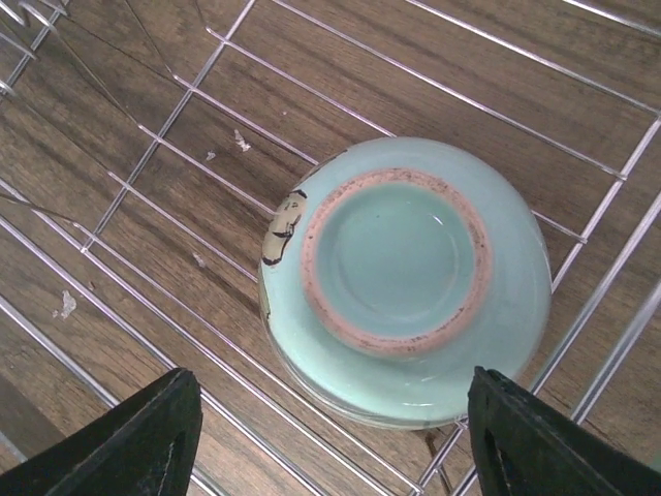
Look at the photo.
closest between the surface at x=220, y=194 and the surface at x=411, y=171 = surface at x=411, y=171
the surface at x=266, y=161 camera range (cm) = 22
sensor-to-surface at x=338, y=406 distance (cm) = 14
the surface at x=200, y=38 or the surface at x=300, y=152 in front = surface at x=300, y=152
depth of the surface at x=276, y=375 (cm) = 20
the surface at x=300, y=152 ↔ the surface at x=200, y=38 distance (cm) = 11
